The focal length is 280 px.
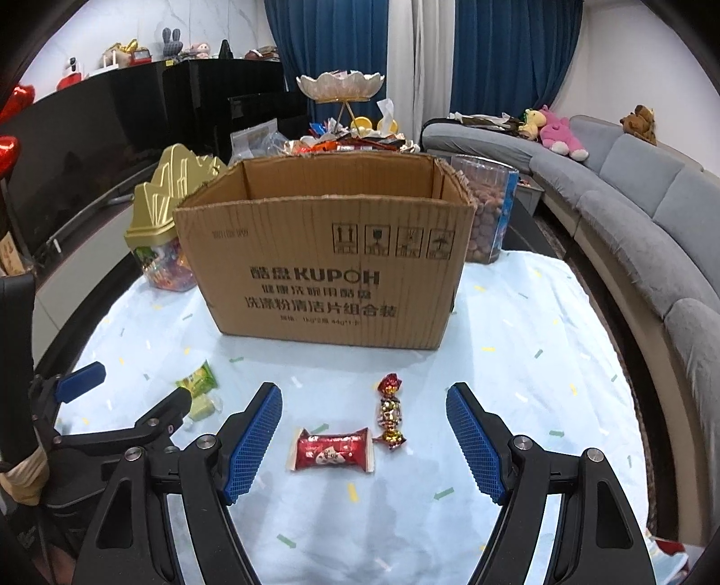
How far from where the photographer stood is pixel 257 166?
0.279 meters

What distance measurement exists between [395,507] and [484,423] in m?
0.128

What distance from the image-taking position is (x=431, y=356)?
26.0 centimetres

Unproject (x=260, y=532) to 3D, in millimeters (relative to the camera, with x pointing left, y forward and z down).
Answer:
(75, 142, 160)

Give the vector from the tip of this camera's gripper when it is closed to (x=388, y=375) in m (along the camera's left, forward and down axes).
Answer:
(-0.018, 0.095, 0.018)

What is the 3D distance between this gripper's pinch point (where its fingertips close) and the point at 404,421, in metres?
0.105

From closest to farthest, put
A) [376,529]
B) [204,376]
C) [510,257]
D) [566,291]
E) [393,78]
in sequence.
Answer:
[376,529] → [204,376] → [566,291] → [510,257] → [393,78]

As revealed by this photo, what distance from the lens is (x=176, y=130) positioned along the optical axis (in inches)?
47.13

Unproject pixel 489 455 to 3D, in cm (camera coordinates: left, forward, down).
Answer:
(-3.9, 7.2, 4.6)

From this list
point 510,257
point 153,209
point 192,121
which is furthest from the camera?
point 192,121

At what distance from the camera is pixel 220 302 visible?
9.43 inches

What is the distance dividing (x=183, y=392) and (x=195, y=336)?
0.158m

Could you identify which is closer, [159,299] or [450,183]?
[450,183]

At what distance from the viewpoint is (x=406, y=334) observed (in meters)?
0.249

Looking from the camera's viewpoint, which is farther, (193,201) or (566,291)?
(566,291)

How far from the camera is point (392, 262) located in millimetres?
193

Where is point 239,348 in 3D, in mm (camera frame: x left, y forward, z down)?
(130, 266, 40)

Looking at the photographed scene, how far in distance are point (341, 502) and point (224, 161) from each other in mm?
1942

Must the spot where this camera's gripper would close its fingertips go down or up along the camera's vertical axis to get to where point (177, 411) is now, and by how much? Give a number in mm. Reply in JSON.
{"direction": "down", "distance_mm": 22}

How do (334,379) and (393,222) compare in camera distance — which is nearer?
(393,222)

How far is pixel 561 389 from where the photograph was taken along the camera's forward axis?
0.220m

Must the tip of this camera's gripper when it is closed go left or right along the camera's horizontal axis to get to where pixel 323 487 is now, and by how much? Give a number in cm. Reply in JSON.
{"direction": "left", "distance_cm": 3.1}

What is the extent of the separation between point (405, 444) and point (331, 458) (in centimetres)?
6.0

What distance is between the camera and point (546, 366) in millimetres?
242

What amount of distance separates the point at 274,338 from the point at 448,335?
0.585 ft

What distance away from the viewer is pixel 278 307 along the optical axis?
0.776 ft

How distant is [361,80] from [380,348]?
0.524m
